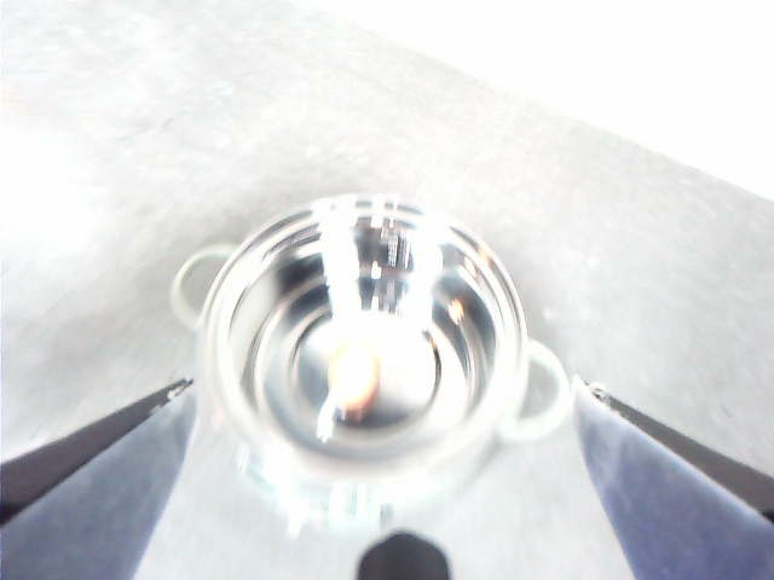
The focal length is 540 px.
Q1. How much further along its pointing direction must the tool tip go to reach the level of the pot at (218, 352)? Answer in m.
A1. 0.236 m in the pointing direction.

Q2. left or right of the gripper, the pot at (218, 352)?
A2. left

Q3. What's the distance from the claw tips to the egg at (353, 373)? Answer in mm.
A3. I estimate 376 mm.

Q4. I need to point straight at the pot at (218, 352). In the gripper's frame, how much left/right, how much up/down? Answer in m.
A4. Move the gripper 0.128 m to the left and 0.113 m down.

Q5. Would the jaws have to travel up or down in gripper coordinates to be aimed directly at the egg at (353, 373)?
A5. For pointing at the egg at (353, 373), the required vertical shift in the gripper's frame is down.

